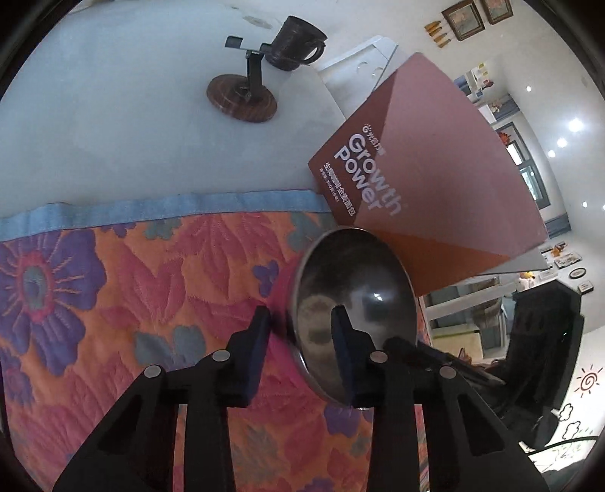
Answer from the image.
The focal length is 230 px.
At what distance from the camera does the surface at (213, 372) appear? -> approximately 6.8 cm
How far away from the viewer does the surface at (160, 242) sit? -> approximately 13.2 cm
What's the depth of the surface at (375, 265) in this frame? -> approximately 17.4 cm
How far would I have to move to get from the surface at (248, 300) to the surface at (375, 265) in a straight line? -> approximately 9.9 cm
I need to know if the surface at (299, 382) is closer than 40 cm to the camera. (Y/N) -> Y
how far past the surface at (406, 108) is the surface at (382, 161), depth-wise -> approximately 3.4 cm
